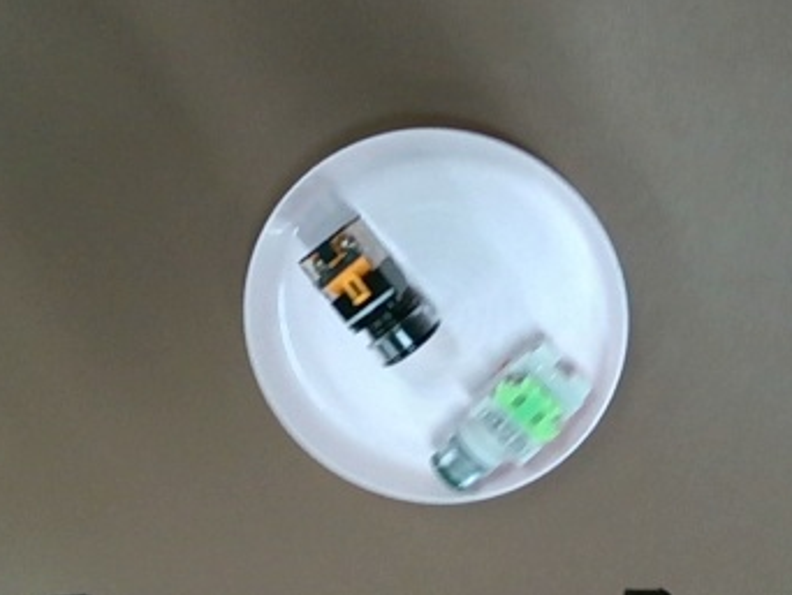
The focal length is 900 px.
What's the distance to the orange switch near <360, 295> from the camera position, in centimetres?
About 40.9 cm.

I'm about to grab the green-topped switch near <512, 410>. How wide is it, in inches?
Best guess: 1.5 in.

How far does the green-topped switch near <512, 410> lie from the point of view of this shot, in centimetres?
About 42.1 cm from the camera.

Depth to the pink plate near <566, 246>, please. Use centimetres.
Approximately 41.9 cm.

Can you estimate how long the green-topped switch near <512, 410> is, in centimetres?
8.1 cm.

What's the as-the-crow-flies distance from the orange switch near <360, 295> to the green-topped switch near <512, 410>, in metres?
Around 0.090 m.

